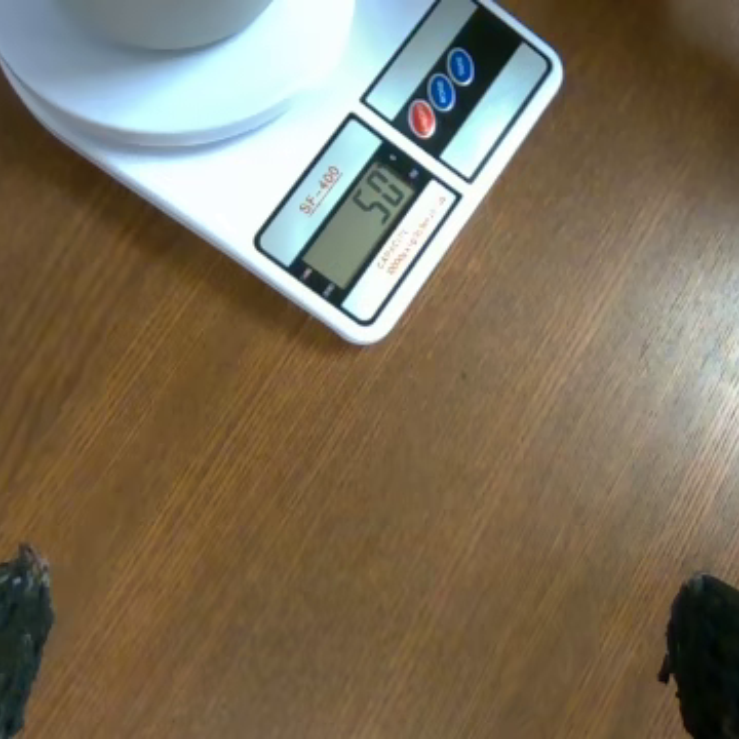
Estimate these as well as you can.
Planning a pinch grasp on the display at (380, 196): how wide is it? around 2.0 cm
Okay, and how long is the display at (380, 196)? around 5.0 cm
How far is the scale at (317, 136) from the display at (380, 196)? around 3.4 cm
